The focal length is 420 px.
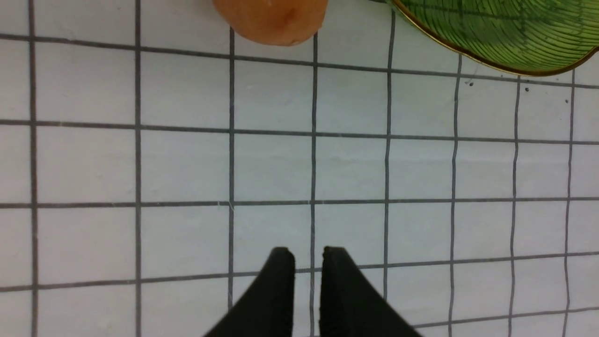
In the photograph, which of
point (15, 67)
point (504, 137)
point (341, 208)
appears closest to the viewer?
point (15, 67)

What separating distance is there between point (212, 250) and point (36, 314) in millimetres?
89

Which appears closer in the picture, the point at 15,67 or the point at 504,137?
the point at 15,67

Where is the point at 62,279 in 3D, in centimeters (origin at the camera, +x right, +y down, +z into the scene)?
(-11.9, 5.3, 21.1)

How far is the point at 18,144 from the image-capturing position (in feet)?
0.66

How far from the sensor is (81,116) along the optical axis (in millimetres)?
210

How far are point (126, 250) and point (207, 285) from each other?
0.152 feet

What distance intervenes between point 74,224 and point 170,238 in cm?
4.6

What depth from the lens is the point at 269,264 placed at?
0.338ft

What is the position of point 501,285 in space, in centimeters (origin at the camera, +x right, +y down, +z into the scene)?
(13.4, 7.5, 28.6)

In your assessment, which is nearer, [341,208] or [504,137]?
[341,208]

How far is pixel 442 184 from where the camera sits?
0.882ft

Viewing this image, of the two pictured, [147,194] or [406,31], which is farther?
[406,31]

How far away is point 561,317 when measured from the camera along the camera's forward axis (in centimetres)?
30.3

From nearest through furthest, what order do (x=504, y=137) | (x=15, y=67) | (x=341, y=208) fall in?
(x=15, y=67)
(x=341, y=208)
(x=504, y=137)

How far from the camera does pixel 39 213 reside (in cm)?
20.7

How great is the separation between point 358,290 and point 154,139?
16.3 cm

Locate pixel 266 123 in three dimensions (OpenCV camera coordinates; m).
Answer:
(-0.020, -0.028, 0.235)

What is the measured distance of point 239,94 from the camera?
23.1 cm

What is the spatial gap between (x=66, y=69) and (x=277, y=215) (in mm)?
130

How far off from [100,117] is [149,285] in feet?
0.30

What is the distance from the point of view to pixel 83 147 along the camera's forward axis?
0.21 m

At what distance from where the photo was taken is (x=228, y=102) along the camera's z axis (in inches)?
9.02
